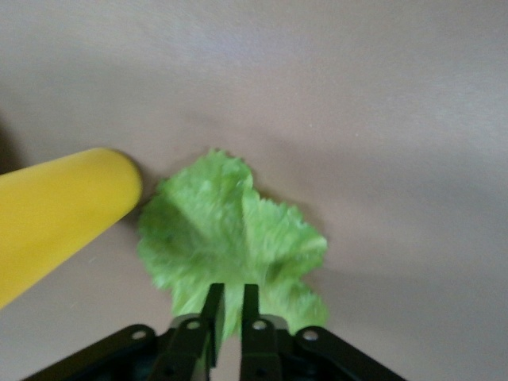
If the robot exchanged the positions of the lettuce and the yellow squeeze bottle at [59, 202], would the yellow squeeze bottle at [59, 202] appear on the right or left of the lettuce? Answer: Right
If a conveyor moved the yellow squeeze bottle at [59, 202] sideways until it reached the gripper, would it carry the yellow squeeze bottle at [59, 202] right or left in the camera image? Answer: Right
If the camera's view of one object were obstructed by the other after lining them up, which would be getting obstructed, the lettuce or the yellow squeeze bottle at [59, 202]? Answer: The lettuce
